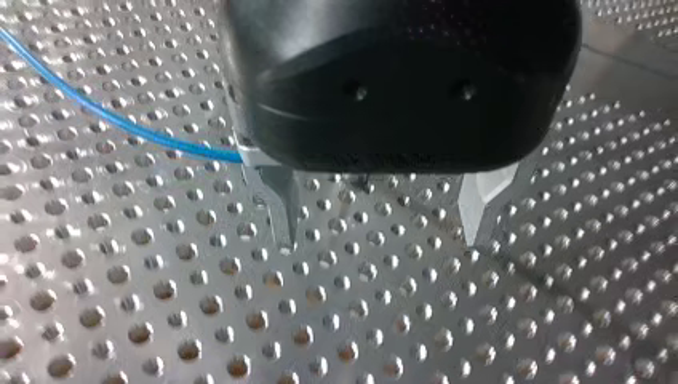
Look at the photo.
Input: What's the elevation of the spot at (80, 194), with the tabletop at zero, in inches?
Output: 0.0
